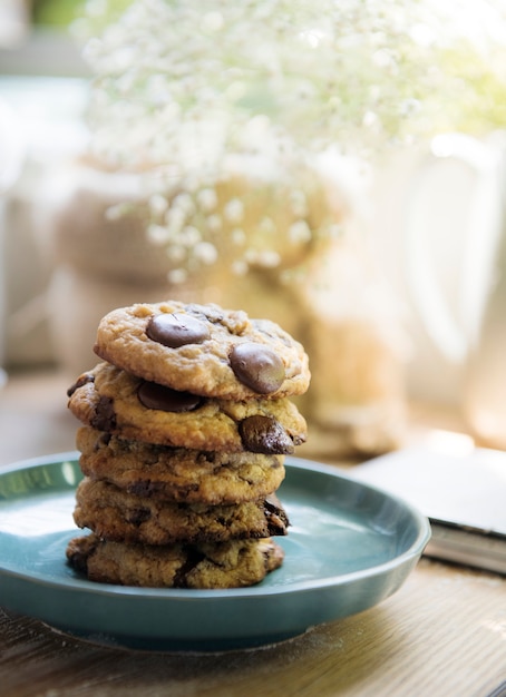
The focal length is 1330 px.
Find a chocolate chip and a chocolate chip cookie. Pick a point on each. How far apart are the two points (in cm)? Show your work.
Chocolate chip: at (166, 398), depth ≈ 43.3 cm
Chocolate chip cookie: at (184, 415), depth ≈ 43.1 cm
Gap across the image ≈ 0.8 cm
Depth gap = 43.3 − 43.1 = 0.2 cm
Distance = √(gap across the image² + depth gap²) = √(0.8² + 0.2²) = 0.8 cm
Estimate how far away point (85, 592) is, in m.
0.399
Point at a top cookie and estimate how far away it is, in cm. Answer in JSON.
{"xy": [203, 350], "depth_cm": 43.5}
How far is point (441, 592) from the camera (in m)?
0.496
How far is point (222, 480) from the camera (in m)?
0.439
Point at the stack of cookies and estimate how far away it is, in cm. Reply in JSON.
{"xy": [185, 445], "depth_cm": 42.8}
